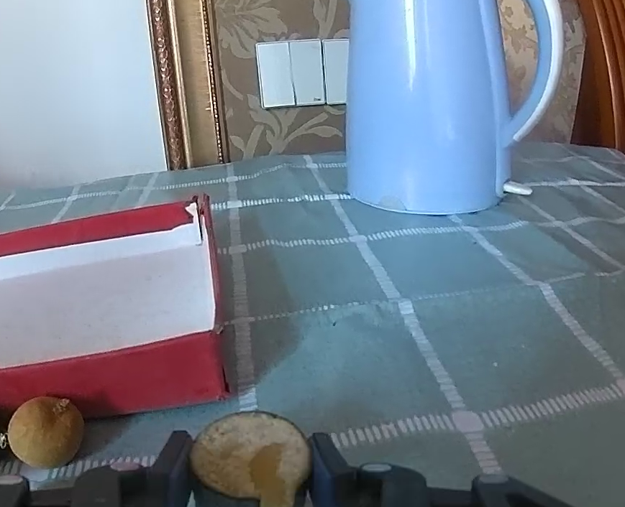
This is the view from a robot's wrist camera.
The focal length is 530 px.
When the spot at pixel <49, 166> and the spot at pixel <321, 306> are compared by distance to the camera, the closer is the spot at pixel <321, 306>.
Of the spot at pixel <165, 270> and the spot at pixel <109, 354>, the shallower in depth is the spot at pixel <109, 354>.
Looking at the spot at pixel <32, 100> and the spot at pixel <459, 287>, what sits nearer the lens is the spot at pixel <459, 287>.
